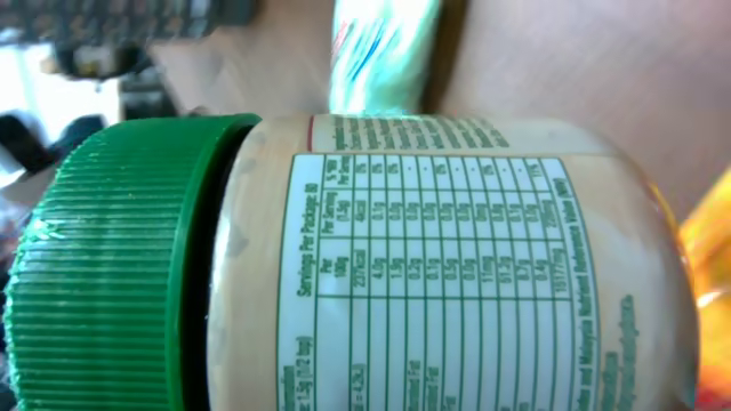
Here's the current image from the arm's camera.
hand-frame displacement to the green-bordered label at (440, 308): Right: 0.4 inches, then up: 1.5 inches, then back: 1.3 inches.
